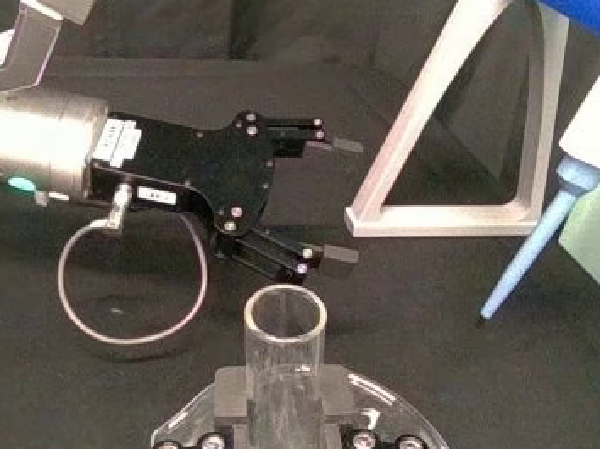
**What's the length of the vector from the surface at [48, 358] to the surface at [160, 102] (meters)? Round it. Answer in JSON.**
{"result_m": 0.37}

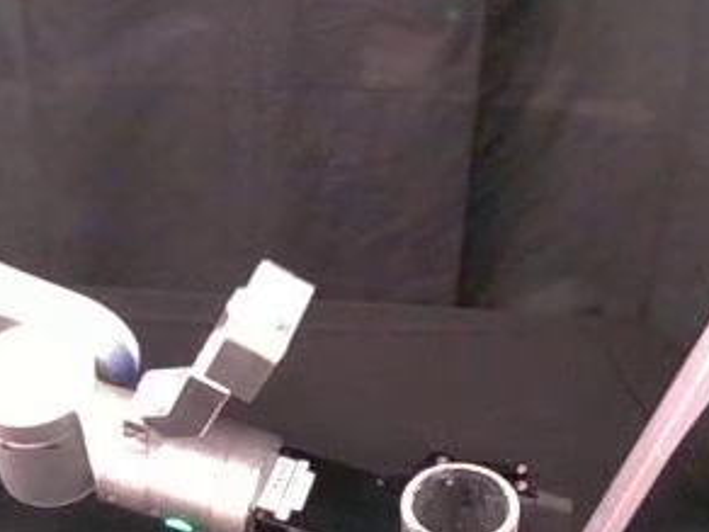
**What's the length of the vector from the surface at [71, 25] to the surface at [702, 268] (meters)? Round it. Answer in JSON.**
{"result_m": 0.60}

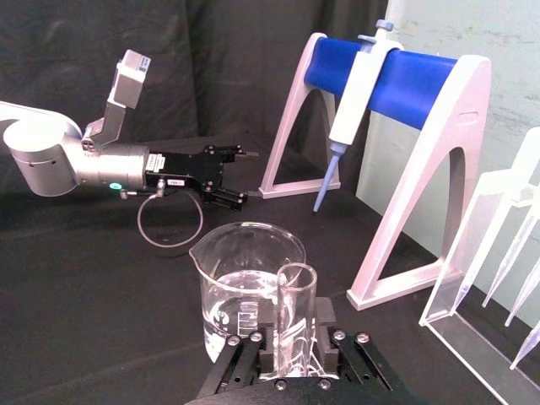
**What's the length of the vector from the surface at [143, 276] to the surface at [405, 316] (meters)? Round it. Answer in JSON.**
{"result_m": 0.32}

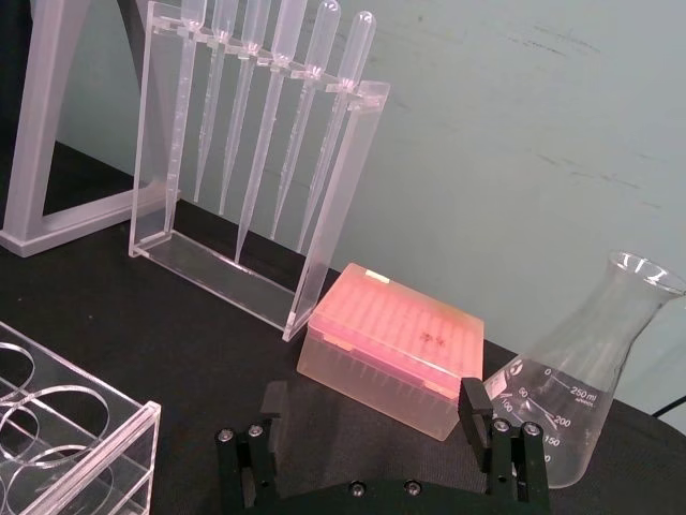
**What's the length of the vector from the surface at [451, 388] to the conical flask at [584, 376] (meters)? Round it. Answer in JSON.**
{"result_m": 0.08}

